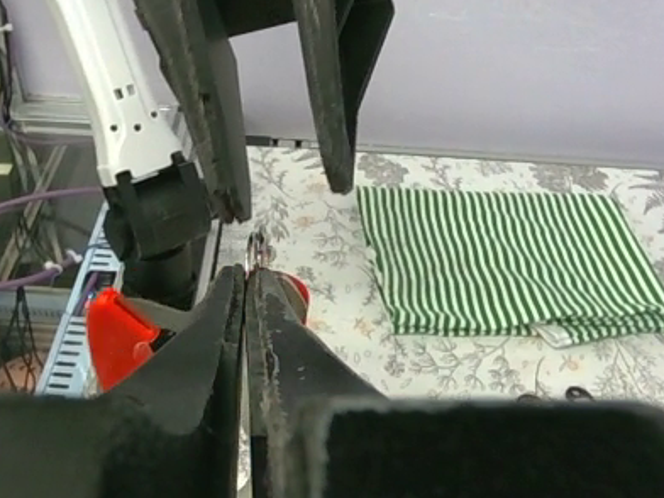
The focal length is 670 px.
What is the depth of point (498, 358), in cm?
58.2
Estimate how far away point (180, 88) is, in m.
0.161
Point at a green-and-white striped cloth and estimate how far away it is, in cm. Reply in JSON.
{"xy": [470, 265], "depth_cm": 65.2}
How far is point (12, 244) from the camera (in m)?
0.681
